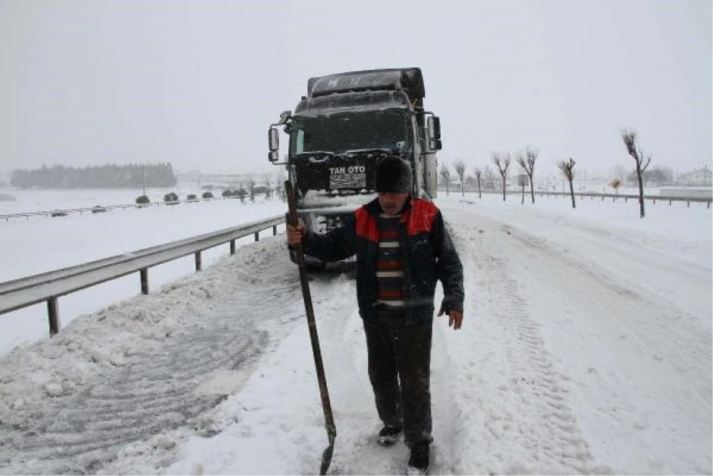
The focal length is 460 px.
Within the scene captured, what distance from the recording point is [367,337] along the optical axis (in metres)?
3.18

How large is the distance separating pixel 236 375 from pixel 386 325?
2.25 meters

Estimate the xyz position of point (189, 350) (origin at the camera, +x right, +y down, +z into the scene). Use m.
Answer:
(-1.96, 1.32, 5.41)

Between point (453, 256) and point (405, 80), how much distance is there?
842cm

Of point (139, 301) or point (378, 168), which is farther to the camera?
point (139, 301)

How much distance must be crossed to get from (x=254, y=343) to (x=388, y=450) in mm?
2733

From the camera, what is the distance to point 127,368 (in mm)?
4957

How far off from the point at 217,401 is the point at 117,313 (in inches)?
114

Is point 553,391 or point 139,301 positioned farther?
point 139,301

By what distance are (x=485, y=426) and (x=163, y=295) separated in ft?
18.3

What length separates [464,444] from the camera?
10.4 ft

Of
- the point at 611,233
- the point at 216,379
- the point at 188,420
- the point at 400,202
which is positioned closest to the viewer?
the point at 400,202

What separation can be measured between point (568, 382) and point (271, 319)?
3875 millimetres

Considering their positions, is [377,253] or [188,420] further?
[188,420]

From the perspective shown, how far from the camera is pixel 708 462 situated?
3004mm

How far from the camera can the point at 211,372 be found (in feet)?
15.6

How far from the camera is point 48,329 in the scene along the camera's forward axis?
6.69 metres

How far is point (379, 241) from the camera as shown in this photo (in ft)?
9.70

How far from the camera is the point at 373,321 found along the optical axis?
10.0ft

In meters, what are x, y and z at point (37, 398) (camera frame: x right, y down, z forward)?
(-2.91, 1.46, 4.20)

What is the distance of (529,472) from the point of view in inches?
114

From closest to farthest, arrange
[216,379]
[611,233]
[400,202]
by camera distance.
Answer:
[400,202]
[216,379]
[611,233]

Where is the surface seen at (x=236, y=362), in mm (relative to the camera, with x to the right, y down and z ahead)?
(-1296, 1340, 4945)
